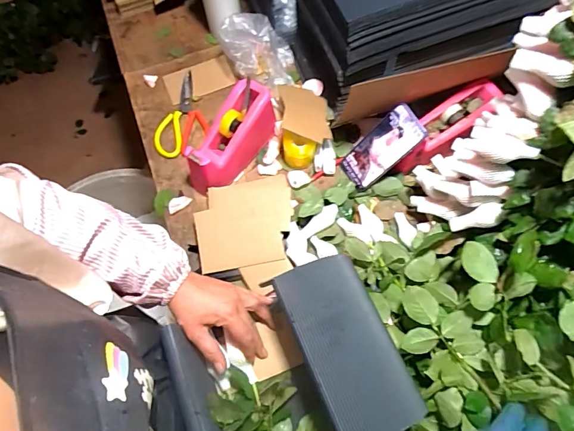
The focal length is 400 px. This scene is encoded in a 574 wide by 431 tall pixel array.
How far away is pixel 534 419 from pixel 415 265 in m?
0.234

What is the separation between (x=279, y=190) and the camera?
71.6cm

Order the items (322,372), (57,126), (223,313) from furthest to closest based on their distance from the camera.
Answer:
(57,126), (223,313), (322,372)

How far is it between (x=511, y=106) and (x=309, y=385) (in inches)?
18.29

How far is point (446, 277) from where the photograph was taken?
24.16 inches

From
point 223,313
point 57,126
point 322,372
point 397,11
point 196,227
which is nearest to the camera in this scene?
point 322,372

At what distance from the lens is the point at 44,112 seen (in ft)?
6.017

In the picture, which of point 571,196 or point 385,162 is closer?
point 571,196

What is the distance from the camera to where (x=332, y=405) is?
446 mm

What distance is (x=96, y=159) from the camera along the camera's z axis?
1.800m

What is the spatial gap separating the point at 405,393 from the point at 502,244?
244 mm

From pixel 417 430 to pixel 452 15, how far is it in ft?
2.088

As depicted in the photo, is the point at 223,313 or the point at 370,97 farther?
the point at 370,97

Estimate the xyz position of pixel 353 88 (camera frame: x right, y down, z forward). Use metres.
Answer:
(0.104, -0.196, 0.612)

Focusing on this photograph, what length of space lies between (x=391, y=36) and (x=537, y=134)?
0.278 m

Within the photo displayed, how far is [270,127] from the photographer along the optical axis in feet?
2.496

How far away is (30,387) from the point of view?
0.249m

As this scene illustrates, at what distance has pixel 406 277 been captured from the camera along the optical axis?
0.598m

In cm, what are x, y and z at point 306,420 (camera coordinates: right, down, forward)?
(2.8, 28.6, 55.2)

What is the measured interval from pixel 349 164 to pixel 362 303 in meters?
0.327

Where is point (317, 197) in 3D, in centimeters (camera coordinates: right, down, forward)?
(5.4, -3.2, 71.1)

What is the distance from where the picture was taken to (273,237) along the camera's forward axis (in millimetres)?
687

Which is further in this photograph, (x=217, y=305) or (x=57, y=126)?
(x=57, y=126)
